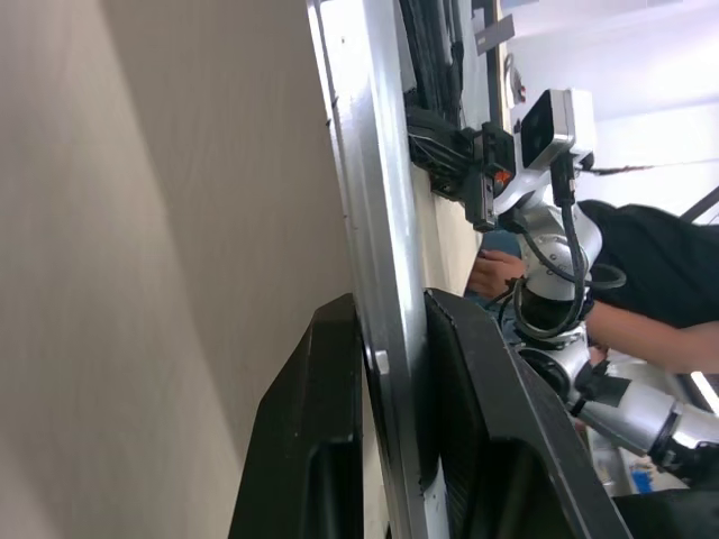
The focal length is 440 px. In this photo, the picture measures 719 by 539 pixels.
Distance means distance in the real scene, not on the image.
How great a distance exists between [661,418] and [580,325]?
11.8 centimetres

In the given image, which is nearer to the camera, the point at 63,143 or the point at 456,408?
the point at 456,408

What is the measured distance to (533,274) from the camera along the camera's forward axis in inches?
16.69

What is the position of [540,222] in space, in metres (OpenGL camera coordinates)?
(0.161, 0.039, -0.389)

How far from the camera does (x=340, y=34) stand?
0.062 m

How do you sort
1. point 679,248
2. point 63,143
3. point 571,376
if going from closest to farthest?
point 63,143, point 571,376, point 679,248

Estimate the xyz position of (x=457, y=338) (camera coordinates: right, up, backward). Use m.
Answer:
(0.016, -0.011, -0.071)

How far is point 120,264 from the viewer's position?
12.3 cm

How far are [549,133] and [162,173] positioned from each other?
25.1cm

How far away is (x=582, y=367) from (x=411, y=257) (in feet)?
1.410

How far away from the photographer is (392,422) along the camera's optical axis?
0.249ft

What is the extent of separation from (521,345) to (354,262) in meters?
0.406

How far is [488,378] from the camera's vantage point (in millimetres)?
64

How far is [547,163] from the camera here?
322mm

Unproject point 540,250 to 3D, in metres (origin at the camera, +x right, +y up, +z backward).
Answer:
(0.166, 0.015, -0.400)

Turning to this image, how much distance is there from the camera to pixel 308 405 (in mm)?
62

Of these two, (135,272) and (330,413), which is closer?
(330,413)

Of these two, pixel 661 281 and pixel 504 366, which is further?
pixel 661 281

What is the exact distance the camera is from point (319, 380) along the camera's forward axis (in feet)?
0.214

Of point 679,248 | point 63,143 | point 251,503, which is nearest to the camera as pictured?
point 251,503

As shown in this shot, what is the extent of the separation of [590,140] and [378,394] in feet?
0.915

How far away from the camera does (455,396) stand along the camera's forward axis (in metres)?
0.066
